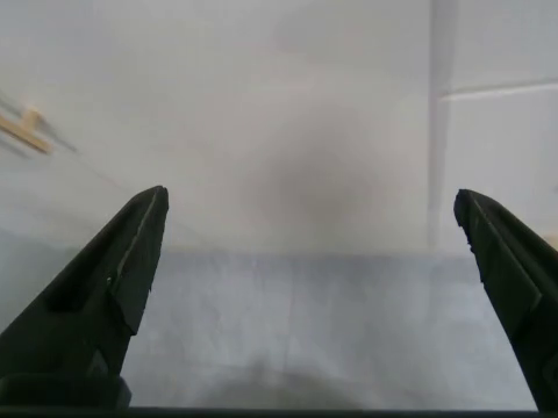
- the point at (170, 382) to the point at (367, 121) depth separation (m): 0.560
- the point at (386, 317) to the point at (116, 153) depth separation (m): 0.355
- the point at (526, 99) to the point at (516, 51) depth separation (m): 0.036
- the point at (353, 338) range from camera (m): 0.773
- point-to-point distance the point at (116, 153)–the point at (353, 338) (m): 0.586
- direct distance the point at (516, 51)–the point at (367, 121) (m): 0.112
